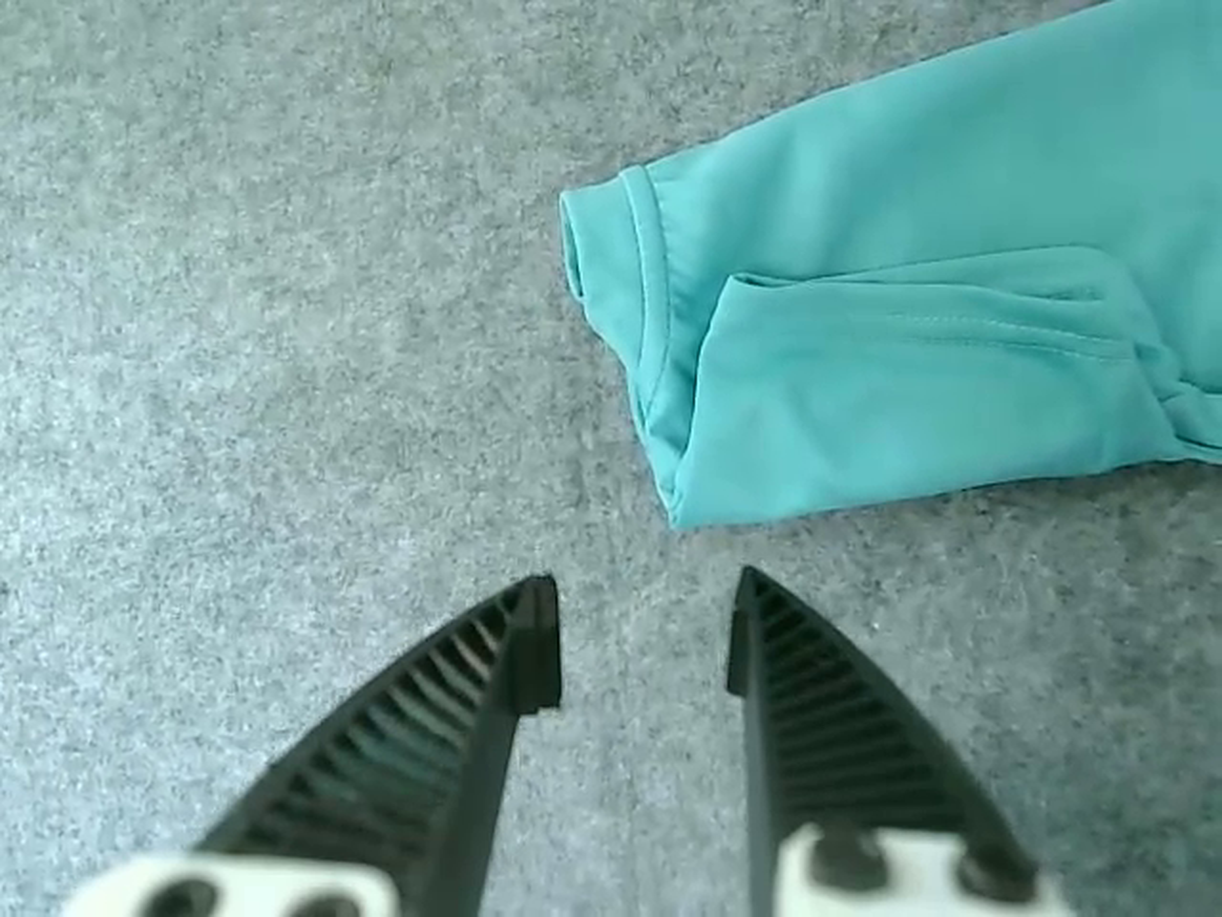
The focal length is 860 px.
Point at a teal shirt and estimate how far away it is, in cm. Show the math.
Location: (919, 327)
Endpoints: (885, 75), (938, 491)
Size in the image = √((938 − 885)² + (491 − 75)²) = 419 px
Physical size ≈ 12.3 cm
Distance = focal length × physical size / size in the image = 860 × 12.3 / 419 = 25.2 cm
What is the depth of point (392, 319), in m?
0.310
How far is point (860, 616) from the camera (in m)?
0.263
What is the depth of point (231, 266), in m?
0.329
